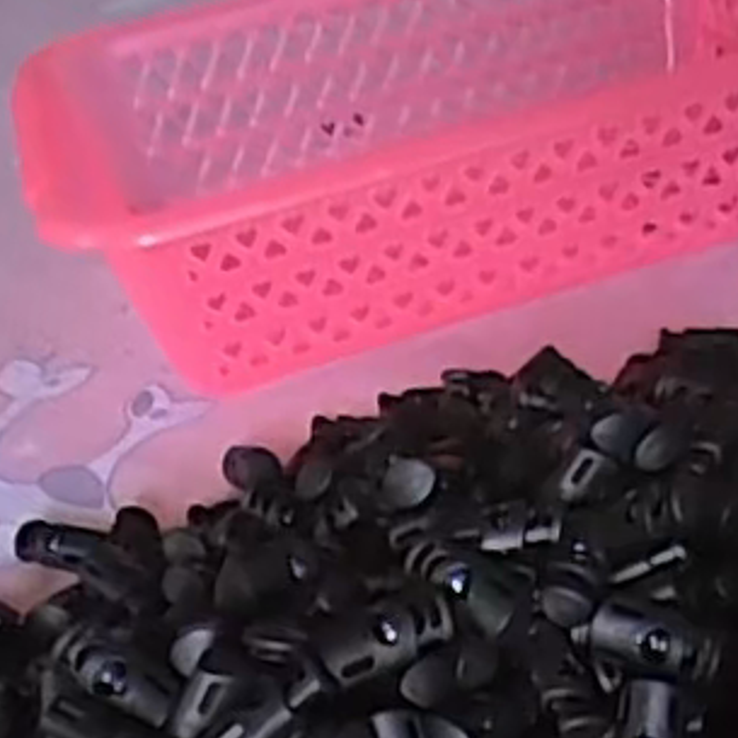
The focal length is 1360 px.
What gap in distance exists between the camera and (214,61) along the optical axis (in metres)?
0.571

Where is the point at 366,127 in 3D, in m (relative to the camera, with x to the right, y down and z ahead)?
(0.000, -0.101, 0.592)

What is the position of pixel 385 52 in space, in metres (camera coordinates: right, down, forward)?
(0.008, -0.127, 0.570)

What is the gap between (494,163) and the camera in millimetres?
427

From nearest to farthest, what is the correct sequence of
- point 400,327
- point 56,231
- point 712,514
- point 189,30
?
point 712,514 < point 56,231 < point 400,327 < point 189,30

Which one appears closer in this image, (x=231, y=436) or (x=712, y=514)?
(x=712, y=514)

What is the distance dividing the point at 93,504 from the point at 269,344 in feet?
0.257

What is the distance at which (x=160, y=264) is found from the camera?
41.3cm

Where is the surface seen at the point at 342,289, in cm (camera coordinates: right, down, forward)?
(-0.8, -2.5, 44.3)

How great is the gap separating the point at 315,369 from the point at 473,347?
0.057 metres

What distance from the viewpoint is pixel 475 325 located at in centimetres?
46.5

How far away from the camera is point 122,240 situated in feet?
1.329

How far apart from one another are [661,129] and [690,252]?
2.25 inches

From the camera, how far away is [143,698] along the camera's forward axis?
264mm

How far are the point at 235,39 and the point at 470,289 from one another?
0.588 ft

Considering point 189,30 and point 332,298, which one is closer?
point 332,298

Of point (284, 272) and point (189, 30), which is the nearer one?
point (284, 272)

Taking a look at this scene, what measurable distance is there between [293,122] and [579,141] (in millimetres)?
181

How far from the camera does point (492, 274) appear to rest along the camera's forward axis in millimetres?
454

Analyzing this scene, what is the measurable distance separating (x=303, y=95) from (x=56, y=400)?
182 millimetres

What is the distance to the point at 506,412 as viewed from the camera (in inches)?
14.24

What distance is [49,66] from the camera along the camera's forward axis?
0.549 m

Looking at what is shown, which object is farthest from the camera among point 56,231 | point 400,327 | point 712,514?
point 400,327
